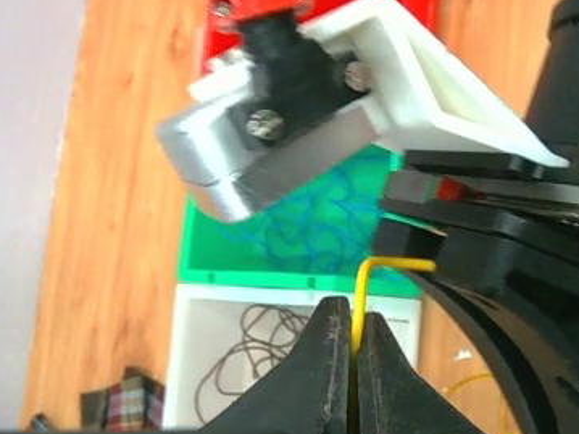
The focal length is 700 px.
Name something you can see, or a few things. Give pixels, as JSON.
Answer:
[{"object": "thin yellow cable", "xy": [360, 297]}]

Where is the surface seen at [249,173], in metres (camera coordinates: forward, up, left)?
(0.134, 0.008, 0.007)

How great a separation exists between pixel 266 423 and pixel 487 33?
481 mm

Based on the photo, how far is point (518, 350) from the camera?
0.175 metres

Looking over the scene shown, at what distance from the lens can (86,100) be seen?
2.516 feet

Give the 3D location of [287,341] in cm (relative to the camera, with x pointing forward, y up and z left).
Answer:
(55.1, -9.8, 0.0)

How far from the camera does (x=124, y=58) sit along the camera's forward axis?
2.432 ft

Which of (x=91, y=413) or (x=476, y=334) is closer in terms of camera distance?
(x=476, y=334)

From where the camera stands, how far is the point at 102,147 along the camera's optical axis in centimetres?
73.9

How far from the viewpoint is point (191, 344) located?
1.755 feet

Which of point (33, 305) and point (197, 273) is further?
point (33, 305)

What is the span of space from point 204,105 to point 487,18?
0.435 meters

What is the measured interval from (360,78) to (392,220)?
4.9 cm

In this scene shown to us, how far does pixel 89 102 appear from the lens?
762 millimetres

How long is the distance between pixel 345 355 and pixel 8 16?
0.712m

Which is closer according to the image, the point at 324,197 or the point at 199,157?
the point at 199,157

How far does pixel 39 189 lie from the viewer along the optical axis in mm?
760

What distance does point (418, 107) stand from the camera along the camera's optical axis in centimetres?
13.5
